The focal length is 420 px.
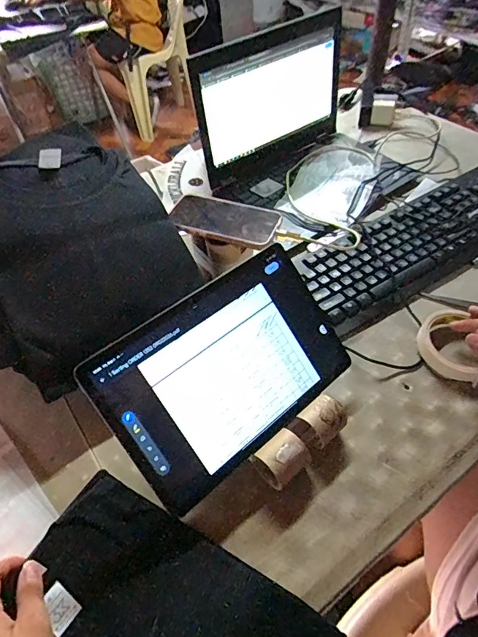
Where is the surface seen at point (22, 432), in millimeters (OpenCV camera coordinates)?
(-252, 132, 486)

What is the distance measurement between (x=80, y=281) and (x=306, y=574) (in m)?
0.375

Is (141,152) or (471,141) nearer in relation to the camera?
(471,141)

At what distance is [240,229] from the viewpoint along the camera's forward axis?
0.538 meters

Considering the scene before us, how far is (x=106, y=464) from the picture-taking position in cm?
44.3

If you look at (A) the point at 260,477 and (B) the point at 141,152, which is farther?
(B) the point at 141,152

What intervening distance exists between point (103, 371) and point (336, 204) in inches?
19.86

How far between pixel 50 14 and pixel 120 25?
16.22 inches

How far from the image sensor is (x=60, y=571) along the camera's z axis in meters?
0.371

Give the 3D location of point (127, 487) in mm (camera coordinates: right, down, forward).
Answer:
(-113, 172, 425)

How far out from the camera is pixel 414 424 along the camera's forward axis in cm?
46.6

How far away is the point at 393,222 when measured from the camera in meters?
0.647

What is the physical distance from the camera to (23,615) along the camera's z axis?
325 mm

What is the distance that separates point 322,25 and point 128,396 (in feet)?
2.220

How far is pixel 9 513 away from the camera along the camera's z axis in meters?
0.425

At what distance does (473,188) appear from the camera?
68.6 cm

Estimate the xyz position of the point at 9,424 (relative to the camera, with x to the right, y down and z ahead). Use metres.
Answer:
(-0.272, 0.125, 0.494)

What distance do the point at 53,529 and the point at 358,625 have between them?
0.480 m

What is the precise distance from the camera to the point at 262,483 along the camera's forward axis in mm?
428

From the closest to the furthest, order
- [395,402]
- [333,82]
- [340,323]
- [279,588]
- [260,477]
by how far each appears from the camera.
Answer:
[279,588] < [260,477] < [395,402] < [340,323] < [333,82]

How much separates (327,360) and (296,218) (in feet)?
1.031

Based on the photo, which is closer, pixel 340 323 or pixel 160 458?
pixel 160 458

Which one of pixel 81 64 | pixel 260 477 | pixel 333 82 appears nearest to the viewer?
pixel 260 477
